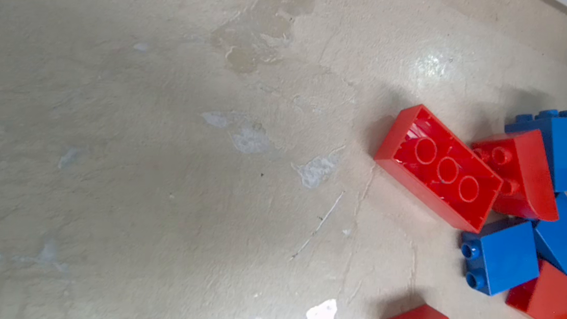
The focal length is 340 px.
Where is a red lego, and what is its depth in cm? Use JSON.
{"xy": [425, 157], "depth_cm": 17.6}
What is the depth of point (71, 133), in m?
0.142
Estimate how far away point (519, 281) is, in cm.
19.8
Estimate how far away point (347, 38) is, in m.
0.185
